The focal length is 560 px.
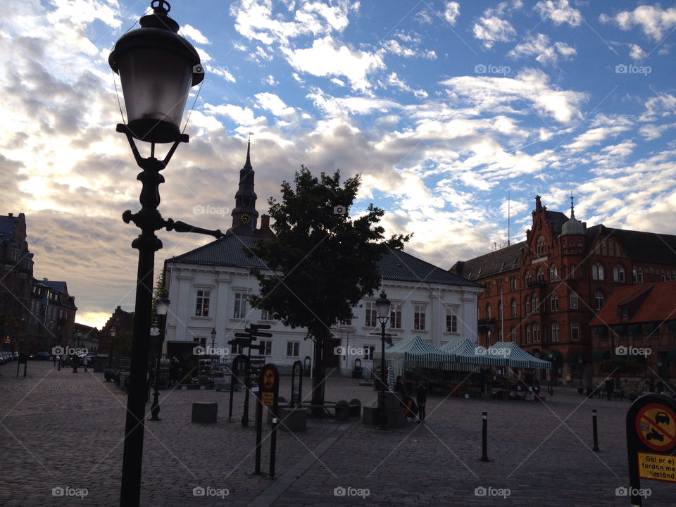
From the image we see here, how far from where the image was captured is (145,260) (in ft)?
13.4

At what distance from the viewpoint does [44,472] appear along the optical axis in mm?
9070

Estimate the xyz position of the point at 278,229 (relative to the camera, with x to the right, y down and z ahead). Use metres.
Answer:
(-2.24, -0.89, 21.11)

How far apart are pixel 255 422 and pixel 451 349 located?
1866cm

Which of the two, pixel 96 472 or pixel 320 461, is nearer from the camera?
pixel 96 472

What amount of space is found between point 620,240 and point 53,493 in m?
71.4

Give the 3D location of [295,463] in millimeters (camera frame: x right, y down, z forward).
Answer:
(-812, 4008, 10688)

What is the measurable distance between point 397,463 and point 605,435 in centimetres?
906

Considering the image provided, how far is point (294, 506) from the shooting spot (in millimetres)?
7523

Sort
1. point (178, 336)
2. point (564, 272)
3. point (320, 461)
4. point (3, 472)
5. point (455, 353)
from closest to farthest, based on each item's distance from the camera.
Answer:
point (3, 472) < point (320, 461) < point (455, 353) < point (178, 336) < point (564, 272)

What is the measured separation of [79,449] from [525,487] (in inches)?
336

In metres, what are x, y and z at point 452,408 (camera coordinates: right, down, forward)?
(5.18, 7.00, 25.38)

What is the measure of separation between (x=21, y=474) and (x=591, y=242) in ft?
224

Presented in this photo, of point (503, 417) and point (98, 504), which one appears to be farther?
point (503, 417)

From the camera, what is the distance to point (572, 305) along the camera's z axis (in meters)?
65.2

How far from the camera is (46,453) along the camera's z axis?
420 inches

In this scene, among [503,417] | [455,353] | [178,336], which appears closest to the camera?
[503,417]

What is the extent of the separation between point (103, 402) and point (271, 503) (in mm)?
16246

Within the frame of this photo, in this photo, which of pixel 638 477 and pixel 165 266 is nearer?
pixel 638 477

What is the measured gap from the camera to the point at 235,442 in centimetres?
1302

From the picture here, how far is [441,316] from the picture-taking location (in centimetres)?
5609

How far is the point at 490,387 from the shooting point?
114 feet

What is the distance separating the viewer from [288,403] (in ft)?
62.3
